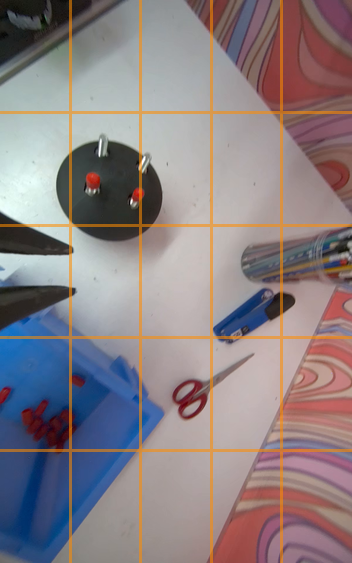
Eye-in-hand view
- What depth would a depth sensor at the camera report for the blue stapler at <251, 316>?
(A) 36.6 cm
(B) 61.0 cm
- A
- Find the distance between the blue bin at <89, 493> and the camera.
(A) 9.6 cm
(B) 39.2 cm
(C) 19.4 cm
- C
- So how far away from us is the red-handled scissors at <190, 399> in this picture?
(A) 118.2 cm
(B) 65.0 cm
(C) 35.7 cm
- C
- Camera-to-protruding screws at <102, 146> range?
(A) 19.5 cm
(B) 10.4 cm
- A
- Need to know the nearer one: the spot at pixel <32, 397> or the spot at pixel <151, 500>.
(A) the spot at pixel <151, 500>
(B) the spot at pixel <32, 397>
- B
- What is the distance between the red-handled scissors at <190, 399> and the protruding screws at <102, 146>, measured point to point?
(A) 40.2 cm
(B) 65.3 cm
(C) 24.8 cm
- A
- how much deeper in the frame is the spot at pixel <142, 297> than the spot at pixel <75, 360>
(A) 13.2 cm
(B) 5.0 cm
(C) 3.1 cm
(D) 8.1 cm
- A
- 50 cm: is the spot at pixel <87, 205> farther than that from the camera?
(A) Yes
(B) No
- B
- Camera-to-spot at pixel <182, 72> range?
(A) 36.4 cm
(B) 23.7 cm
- A
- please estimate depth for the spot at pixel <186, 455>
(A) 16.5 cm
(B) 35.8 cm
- B
